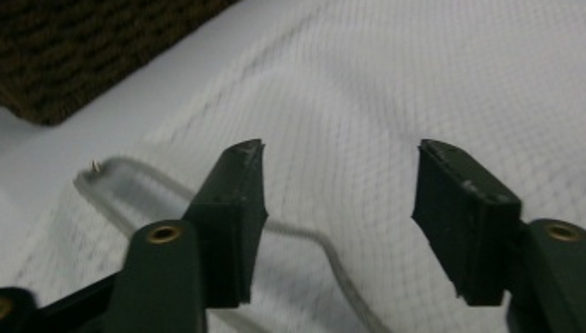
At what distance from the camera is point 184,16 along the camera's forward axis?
30.5 cm

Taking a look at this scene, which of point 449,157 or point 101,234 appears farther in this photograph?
point 101,234

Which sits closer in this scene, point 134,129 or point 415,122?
point 415,122

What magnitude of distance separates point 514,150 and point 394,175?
63mm

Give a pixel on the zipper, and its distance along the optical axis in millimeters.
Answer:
(326,248), 167 millimeters

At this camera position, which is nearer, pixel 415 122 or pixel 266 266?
pixel 266 266

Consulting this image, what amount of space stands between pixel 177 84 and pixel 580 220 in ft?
0.833

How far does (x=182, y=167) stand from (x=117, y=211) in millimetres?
39

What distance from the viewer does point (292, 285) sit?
15.7 cm

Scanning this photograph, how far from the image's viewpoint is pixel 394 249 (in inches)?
6.30

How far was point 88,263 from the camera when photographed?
0.584ft

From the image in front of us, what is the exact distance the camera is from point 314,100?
233 millimetres

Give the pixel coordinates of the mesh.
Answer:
(472,64)

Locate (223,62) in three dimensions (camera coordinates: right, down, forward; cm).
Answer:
(-5.2, -7.8, 28.3)

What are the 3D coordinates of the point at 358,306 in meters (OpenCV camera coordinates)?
(0.026, 0.055, 0.147)

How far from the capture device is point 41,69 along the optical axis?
9.63 inches

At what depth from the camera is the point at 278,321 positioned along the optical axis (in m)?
0.147

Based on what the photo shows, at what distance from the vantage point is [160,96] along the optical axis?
0.268m

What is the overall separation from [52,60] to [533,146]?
29.0cm
